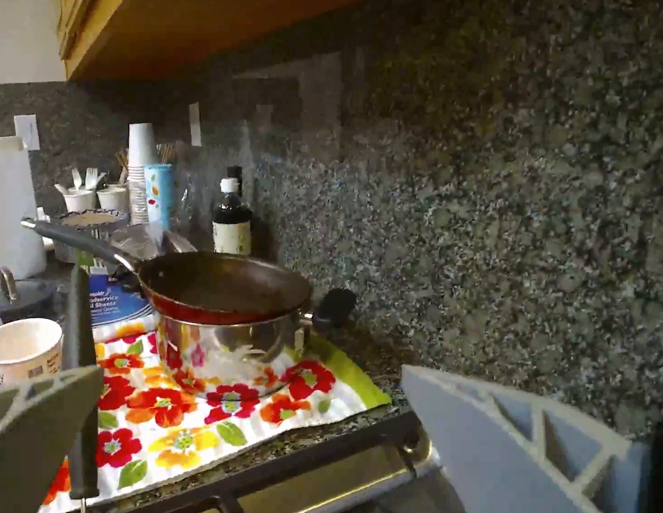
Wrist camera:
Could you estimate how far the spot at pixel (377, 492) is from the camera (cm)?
The spot at pixel (377, 492) is at a depth of 36.4 centimetres.
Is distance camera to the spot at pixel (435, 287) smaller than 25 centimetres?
nope
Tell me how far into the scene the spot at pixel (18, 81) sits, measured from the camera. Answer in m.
From the viewpoint of this photo, the spot at pixel (18, 81) is 1.206 metres away.
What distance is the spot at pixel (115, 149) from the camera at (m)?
In camera coordinates, the spot at pixel (115, 149) has a depth of 1.411 metres.
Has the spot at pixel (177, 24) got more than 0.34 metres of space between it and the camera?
yep
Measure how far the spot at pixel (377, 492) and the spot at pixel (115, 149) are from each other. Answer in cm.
The distance of the spot at pixel (377, 492) from the spot at pixel (115, 149) is about 141.9 centimetres.
